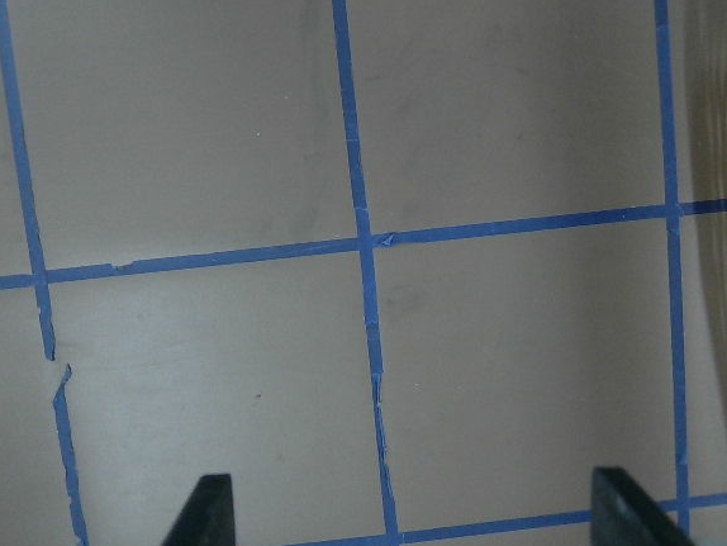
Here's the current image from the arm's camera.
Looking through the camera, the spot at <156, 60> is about 42.5 centimeters away.
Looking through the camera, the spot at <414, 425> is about 46.4 centimeters away.
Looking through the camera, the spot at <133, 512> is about 46.4 centimeters away.
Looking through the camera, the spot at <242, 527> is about 46.9 centimeters away.
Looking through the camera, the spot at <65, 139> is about 43.0 centimeters away.
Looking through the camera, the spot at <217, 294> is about 44.7 centimeters away.
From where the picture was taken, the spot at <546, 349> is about 46.1 centimeters away.
